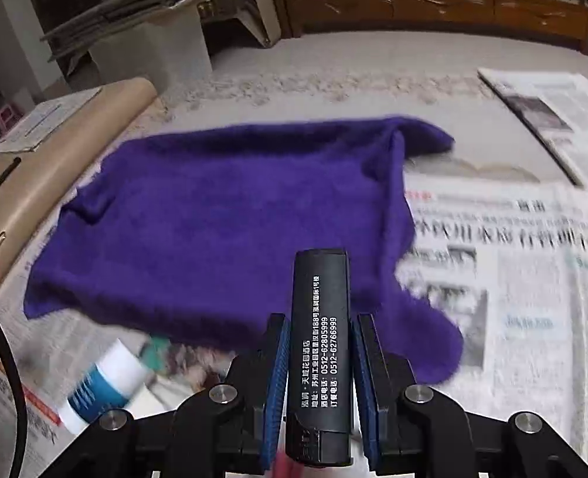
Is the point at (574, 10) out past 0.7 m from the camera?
yes
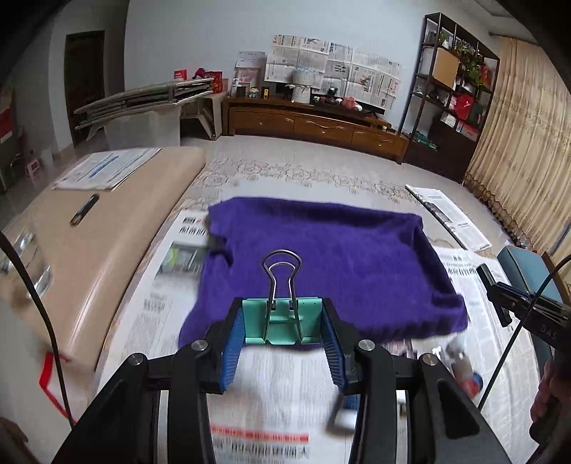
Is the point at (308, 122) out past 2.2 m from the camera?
no
